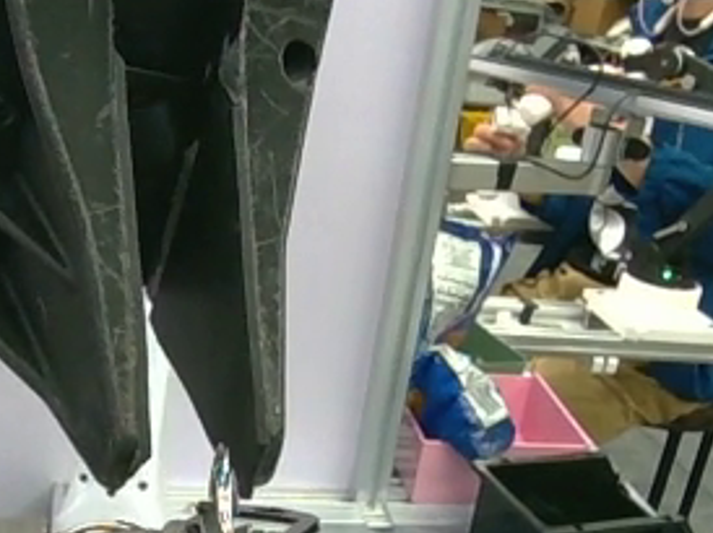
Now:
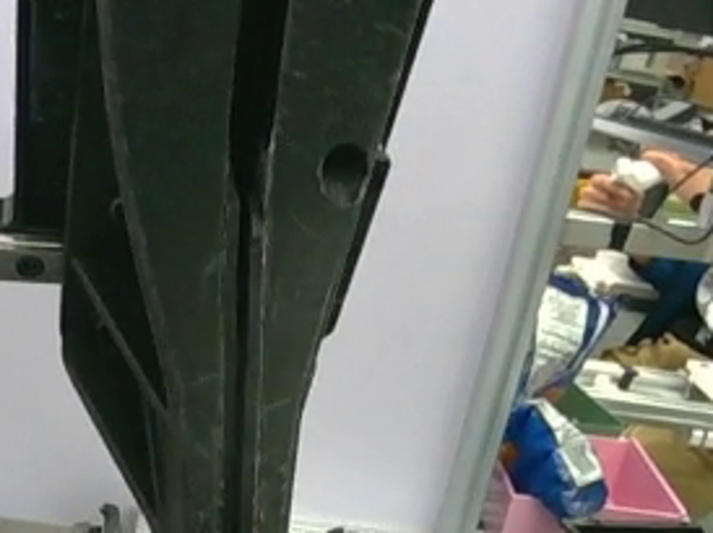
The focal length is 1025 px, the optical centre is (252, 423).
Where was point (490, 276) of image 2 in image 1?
[382, 228]
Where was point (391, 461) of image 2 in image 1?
[301, 419]
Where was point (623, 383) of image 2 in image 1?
[523, 317]
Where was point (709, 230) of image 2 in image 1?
[591, 163]
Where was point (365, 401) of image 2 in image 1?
hidden
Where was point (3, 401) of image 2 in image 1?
out of view
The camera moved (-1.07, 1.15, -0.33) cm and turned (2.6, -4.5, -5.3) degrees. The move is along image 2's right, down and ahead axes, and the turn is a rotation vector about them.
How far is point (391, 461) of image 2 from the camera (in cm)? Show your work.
Match in image 1: (301, 419)
Lens distortion: small
With the camera's turn undone = (301, 419) rotated by (-2.6, 4.5, 5.3) degrees = (380, 474)
Disparity in y = 474 - 461 = 13 px
Pixels from centre = 474 - 423 = 51 px
Depth = (focal length * move down - pixels from centre * move ahead) / disparity = (1025 * 1.15 - 51 * (-0.33)) / 13 = (1178.75 - (-16.83)) / 13 = 1195.58 / 13 = 92.0 cm
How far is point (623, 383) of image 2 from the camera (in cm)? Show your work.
Match in image 1: (523, 317)
Lens distortion: small
With the camera's turn undone = (523, 317) rotated by (-2.6, 4.5, 5.3) degrees = (617, 392)
Disparity in y = 392 - 383 = 9 px, too small to triangulate
Estimated depth: about 142.1 cm
